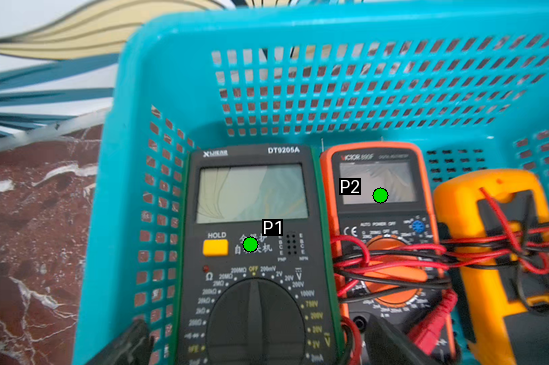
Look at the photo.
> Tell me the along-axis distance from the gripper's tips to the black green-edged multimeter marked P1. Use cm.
about 3.3 cm
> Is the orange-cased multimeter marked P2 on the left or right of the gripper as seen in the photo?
right
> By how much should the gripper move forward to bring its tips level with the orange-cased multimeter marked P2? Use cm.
about 9.1 cm
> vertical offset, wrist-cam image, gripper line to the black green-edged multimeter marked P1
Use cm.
1.6 cm up
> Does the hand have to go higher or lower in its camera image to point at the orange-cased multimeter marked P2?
up
